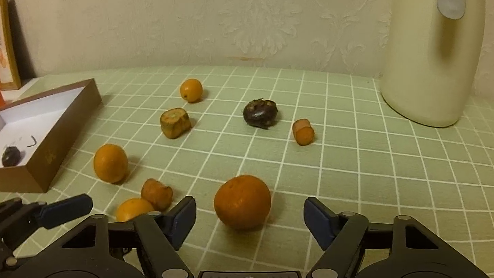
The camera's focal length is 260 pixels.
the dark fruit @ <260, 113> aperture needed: 4 centimetres
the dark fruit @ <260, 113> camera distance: 28 centimetres
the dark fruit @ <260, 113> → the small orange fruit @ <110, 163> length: 17 centimetres
